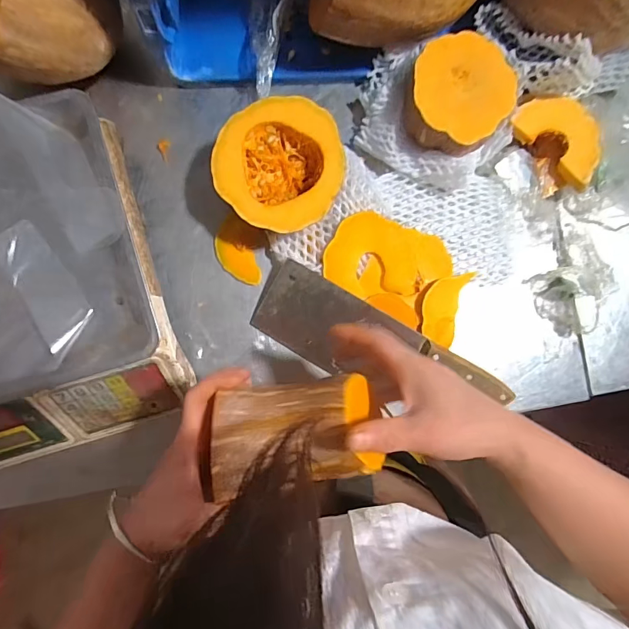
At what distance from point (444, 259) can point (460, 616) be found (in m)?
0.377

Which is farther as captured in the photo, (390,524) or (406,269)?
(406,269)

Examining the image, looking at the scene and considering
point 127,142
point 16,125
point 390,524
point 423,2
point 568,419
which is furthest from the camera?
point 568,419

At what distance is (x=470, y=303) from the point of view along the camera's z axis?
505 mm

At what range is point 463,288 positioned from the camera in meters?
0.501

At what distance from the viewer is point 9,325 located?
0.360 m

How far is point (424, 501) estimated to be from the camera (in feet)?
1.265

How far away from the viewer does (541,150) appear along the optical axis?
0.520 metres

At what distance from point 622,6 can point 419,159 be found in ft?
0.733

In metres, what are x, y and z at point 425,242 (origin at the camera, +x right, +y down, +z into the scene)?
(0.128, -0.084, 0.487)

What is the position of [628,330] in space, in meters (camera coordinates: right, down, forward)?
(0.398, 0.021, 0.535)

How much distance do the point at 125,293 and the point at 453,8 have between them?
1.437 feet

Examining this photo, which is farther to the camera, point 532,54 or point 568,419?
point 568,419

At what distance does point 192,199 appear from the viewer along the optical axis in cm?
48.7

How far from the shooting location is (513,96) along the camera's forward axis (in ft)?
1.493

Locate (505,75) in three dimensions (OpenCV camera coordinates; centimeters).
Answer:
(20.5, -25.7, 45.4)

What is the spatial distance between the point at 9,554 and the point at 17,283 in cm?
128.5

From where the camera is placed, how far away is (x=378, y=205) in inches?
19.02

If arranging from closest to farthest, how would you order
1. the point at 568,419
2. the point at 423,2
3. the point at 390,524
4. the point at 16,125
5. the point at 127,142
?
the point at 390,524 → the point at 16,125 → the point at 423,2 → the point at 127,142 → the point at 568,419

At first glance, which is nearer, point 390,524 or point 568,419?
point 390,524

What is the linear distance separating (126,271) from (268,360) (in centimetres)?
18.5

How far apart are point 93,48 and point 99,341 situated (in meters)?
0.296

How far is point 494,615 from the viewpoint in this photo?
17.8cm
